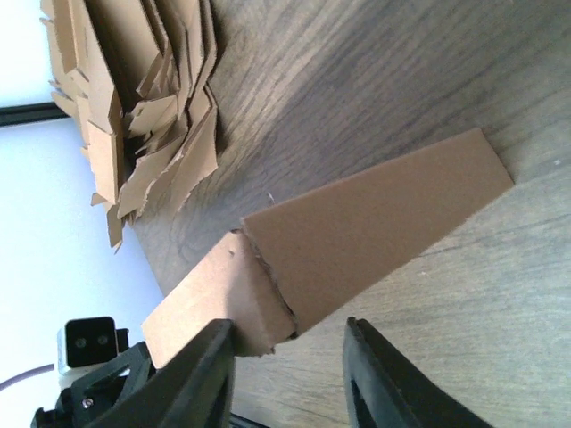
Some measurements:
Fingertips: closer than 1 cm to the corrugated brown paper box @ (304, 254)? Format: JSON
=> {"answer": false}
